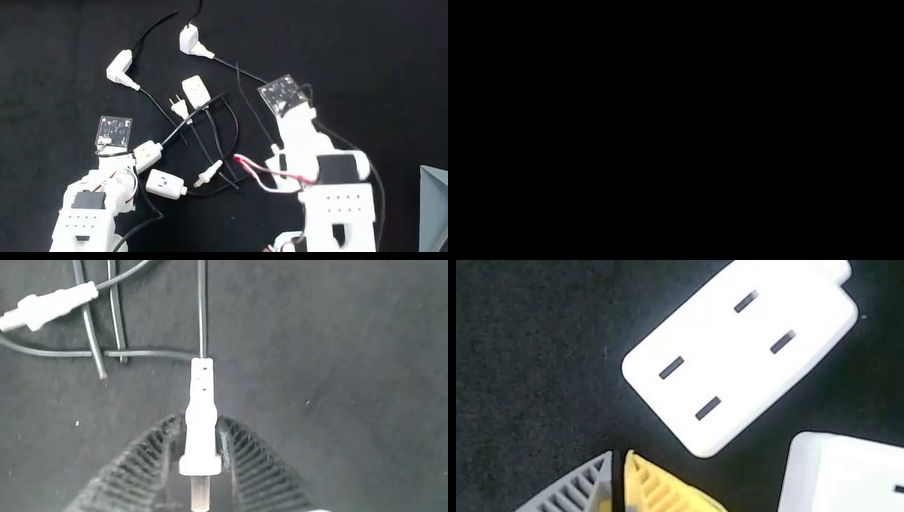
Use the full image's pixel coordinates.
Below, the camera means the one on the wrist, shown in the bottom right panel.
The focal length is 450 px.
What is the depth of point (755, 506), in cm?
12.0
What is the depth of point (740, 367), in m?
0.10
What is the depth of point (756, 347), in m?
0.10
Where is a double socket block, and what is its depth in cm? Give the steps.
Position in the image: (739, 357)
Endpoints: (704, 284), (793, 384)
Size in the image = √((793 - 704)² + (384 - 284)²) = 134 px
True size ≈ 2.9 cm
Depth = focal length × true size / size in the image = 450 × 2.9 / 134 = 9.7 cm
